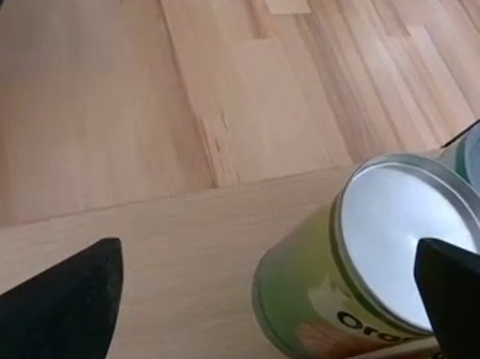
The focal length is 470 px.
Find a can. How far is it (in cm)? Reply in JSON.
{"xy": [338, 304], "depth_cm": 17.4}
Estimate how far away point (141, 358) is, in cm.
21.5
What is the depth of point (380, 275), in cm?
15.8
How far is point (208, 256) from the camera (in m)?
0.245
